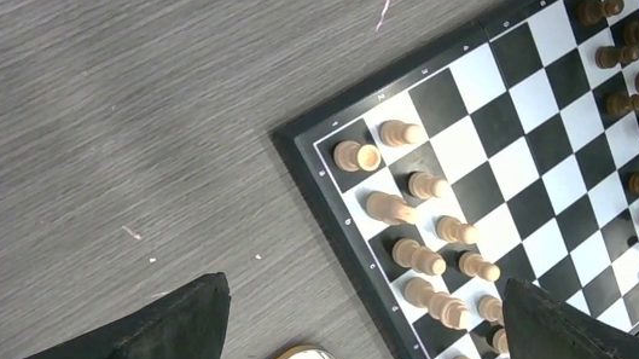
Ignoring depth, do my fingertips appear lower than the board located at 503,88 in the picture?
yes
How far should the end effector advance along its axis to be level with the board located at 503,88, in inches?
7.6 inches
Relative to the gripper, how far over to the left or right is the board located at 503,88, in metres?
right by 0.085 metres
